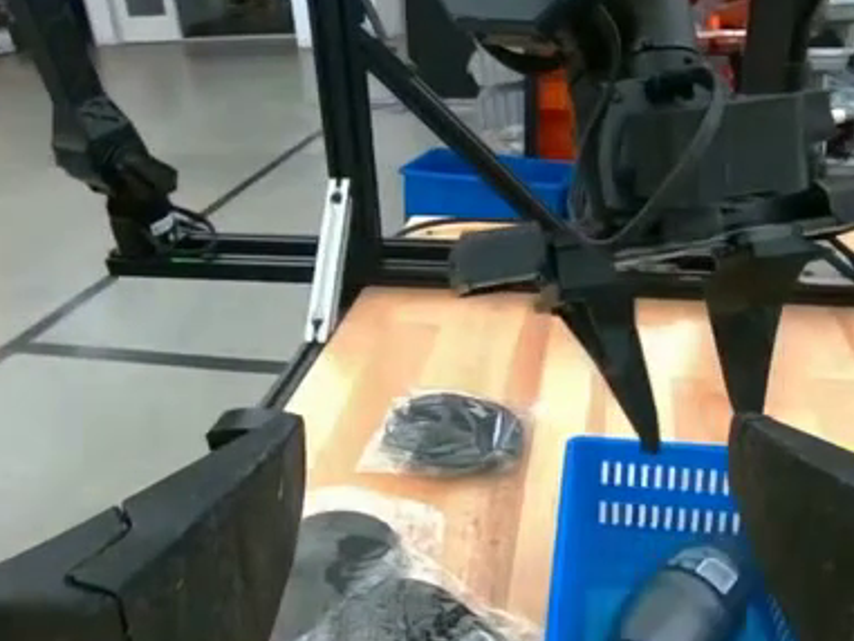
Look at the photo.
Only counting the approach direction, the blue basket at <644, 503> is forward of the fingertip plane by 24 cm.
To face the blue basket at <644, 503> head-on, the arm should shift in its camera frame down.
Relative to the end effector, the blue basket at <644, 503> falls on the right.
